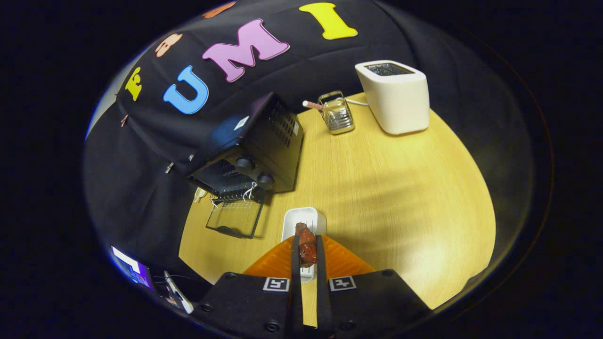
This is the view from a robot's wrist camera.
Check which of pixel (288, 257) and the toaster oven at (249, 150) is farther from the camera. Answer in a sentence.
Between pixel (288, 257) and the toaster oven at (249, 150), the more distant from the lens is the toaster oven at (249, 150).
Which one is farther, camera-wise: pixel (408, 215) or the white tray at (304, 217)? Answer in a sentence.
Between pixel (408, 215) and the white tray at (304, 217), the greater distance from the camera belongs to the white tray at (304, 217).
Pixel (354, 102) from the toaster oven at (249, 150), distance? Answer in a sentence.
As the crow flies, pixel (354, 102) to the toaster oven at (249, 150) is 41.0 cm.
From the camera, how far is pixel (220, 181)? Answer in a sentence.
Pixel (220, 181) sits 51.0 cm from the camera.
Depth estimate for pixel (407, 219), please. Answer in a sentence.
The scene depth at pixel (407, 219) is 20.8 cm.
Which sits in front relative to the camera, pixel (418, 182) or pixel (384, 161)? Answer in a sentence.
When pixel (418, 182) and pixel (384, 161) are compared by distance to the camera, the closer is pixel (418, 182).
Depth reading at pixel (354, 102)? Answer in a sentence.
Seen from the camera, pixel (354, 102) lies at a depth of 45.9 cm.
Distance between pixel (384, 161) and the white tray at (304, 217) please
Answer in a sentence.
The direct distance between pixel (384, 161) and the white tray at (304, 217) works out to 20.8 cm.
